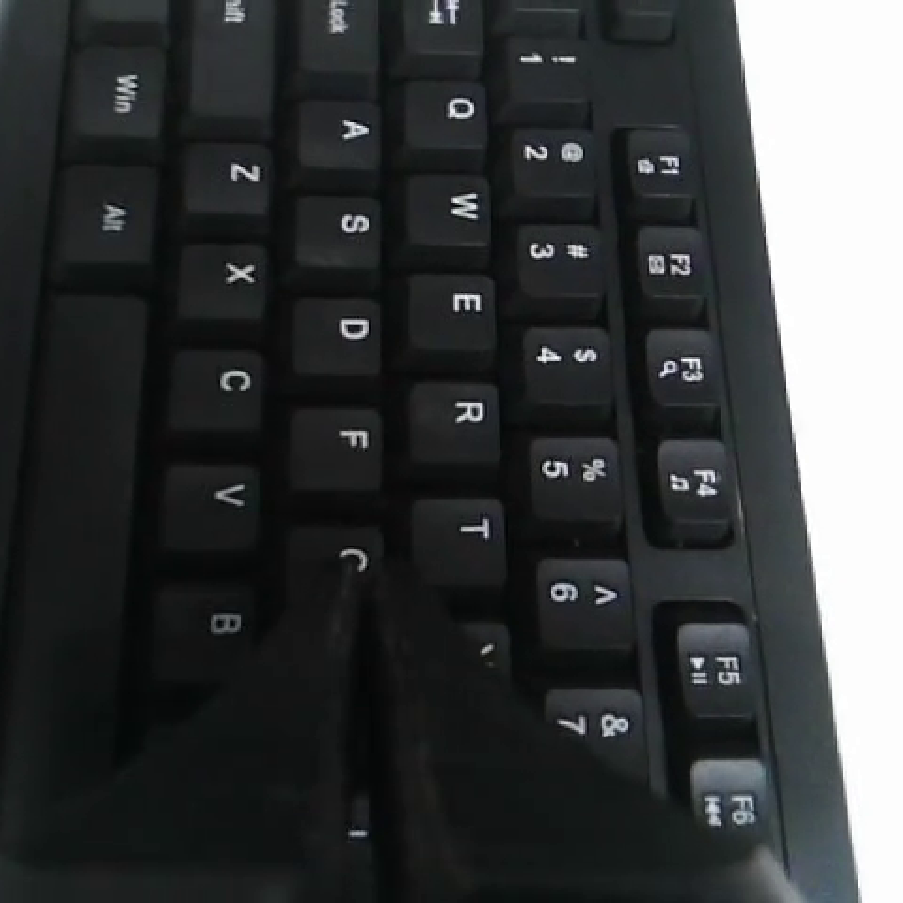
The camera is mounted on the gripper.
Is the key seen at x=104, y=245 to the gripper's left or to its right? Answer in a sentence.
To center on the key seen at x=104, y=245, the arm must translate left.
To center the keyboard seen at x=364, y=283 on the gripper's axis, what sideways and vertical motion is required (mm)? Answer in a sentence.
The alignment correction needed for the keyboard seen at x=364, y=283 in the gripper's frame is 1 mm to the right and 40 mm up.
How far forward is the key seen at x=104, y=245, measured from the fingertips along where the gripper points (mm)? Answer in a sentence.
The axial distance from the jaws to the key seen at x=104, y=245 is 54 mm.
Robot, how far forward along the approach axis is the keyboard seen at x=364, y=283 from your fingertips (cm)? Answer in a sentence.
For the fingertips to be even with the keyboard seen at x=364, y=283, the arm must advance 5.3 cm.
